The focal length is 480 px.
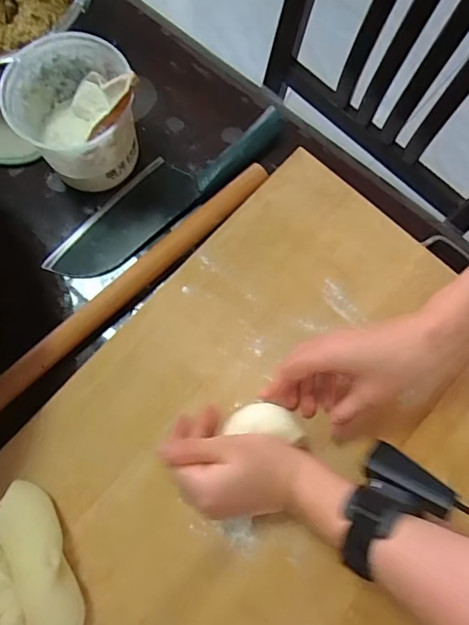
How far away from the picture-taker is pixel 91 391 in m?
0.44

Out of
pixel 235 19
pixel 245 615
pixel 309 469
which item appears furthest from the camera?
pixel 235 19

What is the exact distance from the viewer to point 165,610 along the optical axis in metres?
0.40

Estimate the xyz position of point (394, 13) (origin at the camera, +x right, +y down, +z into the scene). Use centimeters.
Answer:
(21.9, -41.1, 67.7)

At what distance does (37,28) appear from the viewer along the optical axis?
1.663 feet

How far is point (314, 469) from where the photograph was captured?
1.211 feet

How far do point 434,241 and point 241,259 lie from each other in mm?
201

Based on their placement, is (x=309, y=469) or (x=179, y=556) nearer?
(x=309, y=469)

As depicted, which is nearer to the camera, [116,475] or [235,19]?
[116,475]

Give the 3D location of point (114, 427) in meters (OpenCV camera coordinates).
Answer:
(-0.110, 0.106, 0.438)

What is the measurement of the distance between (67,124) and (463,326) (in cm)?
40.8

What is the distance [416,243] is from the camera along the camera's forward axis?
1.632 ft

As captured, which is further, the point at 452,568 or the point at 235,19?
the point at 235,19

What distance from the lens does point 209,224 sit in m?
0.49

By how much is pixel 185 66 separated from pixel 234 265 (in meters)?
0.26

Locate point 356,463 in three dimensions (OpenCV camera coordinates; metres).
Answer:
(0.108, 0.134, 0.431)

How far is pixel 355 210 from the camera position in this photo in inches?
19.72

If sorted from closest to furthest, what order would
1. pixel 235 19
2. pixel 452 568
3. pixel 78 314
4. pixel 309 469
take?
pixel 452 568 < pixel 309 469 < pixel 78 314 < pixel 235 19

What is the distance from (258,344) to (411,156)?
0.51 m

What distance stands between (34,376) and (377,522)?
32.0 centimetres

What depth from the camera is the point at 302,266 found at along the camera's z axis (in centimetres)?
48.3

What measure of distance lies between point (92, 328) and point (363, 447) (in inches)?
10.92

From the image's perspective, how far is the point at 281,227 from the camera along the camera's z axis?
49.1 centimetres
